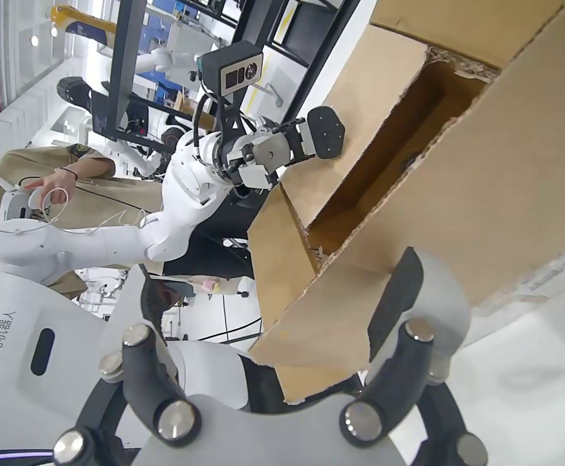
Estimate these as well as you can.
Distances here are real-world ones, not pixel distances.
What's the as-the-crow-flies distance from pixel (442, 55) to pixel (490, 453)?
39.6 centimetres
Which is further off, pixel (217, 441) or pixel (490, 453)?
Pixel (490, 453)
Next: depth of pixel (505, 337) minus depth of pixel (442, 55).
4.9 centimetres
Please tell me the depth of pixel (456, 312) as seen from the camera.
7.3 centimetres
What's the z-distance of pixel (424, 283) from the camera?
7.6 centimetres
What's the camera's distance to pixel (369, 462)?
5.2 centimetres
distance pixel (369, 462) and pixel (217, 441)
3.5 centimetres
